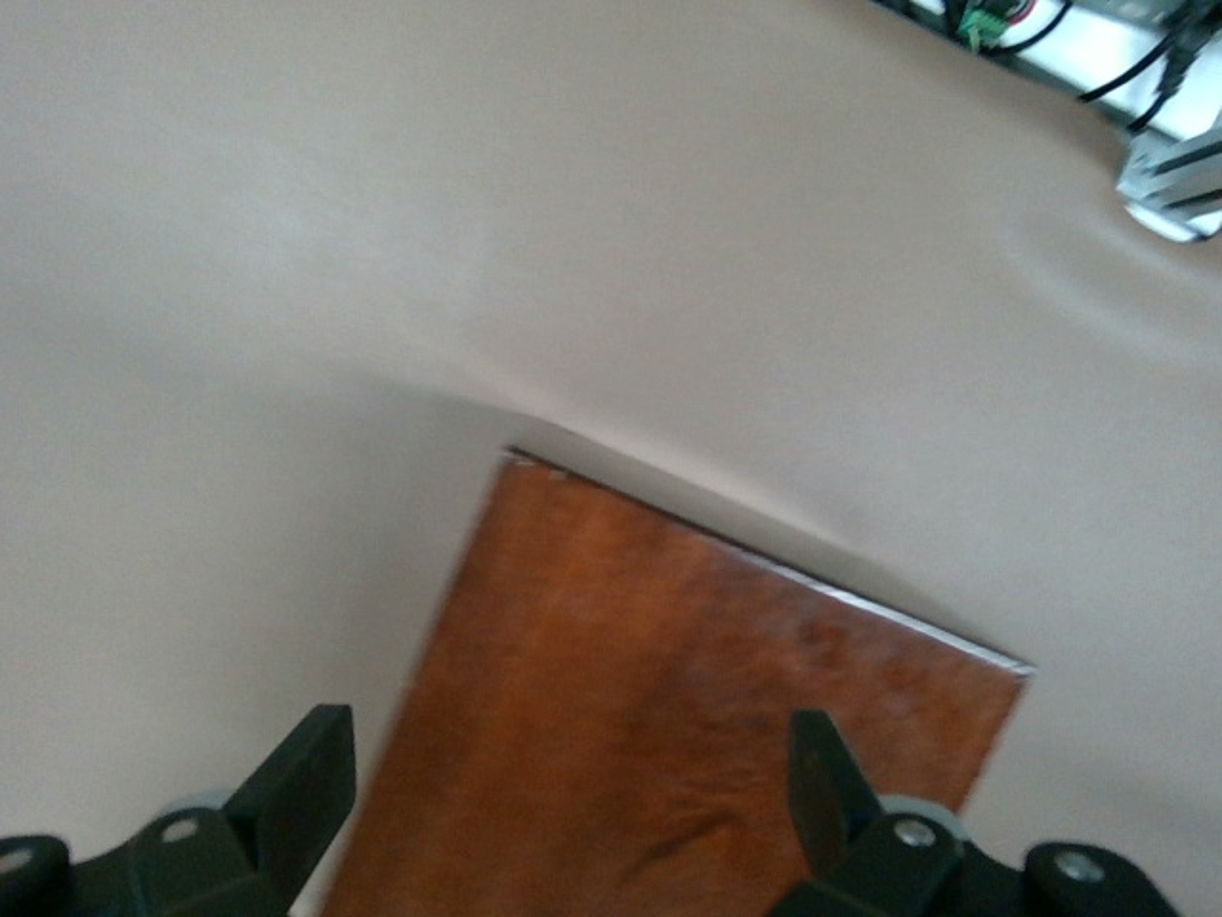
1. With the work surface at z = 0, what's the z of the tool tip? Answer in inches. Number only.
14.6
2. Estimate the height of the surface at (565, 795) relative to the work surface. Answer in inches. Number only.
8.4
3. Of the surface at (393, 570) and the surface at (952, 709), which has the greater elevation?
surface at (952, 709)
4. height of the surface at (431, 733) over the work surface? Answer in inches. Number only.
8.4
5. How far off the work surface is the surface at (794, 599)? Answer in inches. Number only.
8.4
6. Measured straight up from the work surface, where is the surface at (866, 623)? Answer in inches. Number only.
8.4
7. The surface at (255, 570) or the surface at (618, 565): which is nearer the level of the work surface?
surface at (255, 570)
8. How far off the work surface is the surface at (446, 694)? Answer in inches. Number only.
8.4
